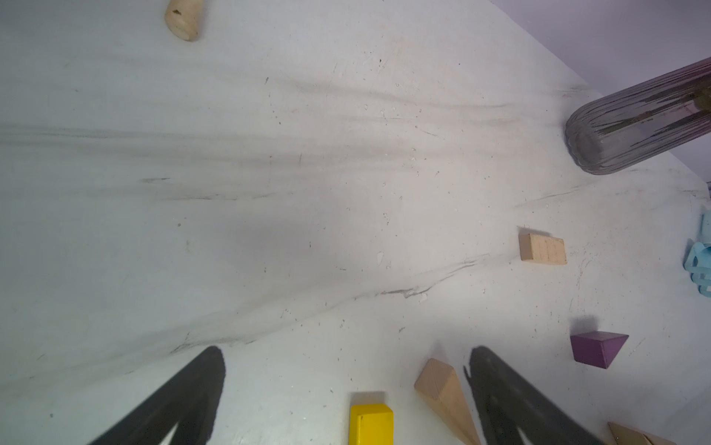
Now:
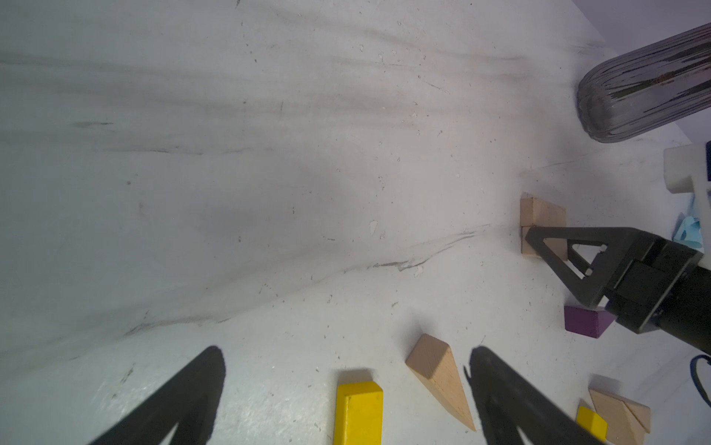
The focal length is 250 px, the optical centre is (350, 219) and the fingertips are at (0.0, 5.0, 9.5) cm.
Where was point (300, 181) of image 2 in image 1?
[316, 219]
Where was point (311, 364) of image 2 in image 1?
[326, 385]
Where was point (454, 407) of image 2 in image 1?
[462, 430]
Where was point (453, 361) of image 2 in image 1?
[458, 383]
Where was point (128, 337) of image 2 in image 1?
[172, 355]
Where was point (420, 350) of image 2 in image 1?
[427, 374]
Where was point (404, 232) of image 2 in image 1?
[409, 262]
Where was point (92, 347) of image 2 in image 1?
[144, 363]
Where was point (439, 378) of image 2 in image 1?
[445, 400]
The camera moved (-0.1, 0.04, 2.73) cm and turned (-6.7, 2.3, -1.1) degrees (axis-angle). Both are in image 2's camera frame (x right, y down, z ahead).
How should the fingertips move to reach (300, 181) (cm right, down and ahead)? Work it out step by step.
Match in image 1: (316, 219)
Lens distortion: small
Without the rotation = (316, 219) rotated by (6.7, -2.3, 1.1) degrees = (306, 189)
Disparity in y = 189 - 181 = 8 px, too small to triangulate
Depth by eye ≈ 17.6 cm
Right of the camera ≈ -3.5 cm
Down from the camera ≈ -2.5 cm
Offset = (right, down, depth) - fingertips = (-3.5, -2.5, 17.6) - (0.0, 5.0, 9.5) = (-3.5, -7.5, 8.1) cm
Between the fingers? no
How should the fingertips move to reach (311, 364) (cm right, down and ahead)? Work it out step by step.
Match in image 1: (326, 385)
Lens distortion: small, but non-square pixels can throw off triangulation
Depth by eye ≈ 16.7 cm
Right of the camera ≈ -2.6 cm
Down from the camera ≈ 9.1 cm
Offset = (right, down, depth) - fingertips = (-2.6, 9.1, 16.7) - (0.0, 5.0, 9.5) = (-2.6, 4.1, 7.2) cm
Between the fingers? no
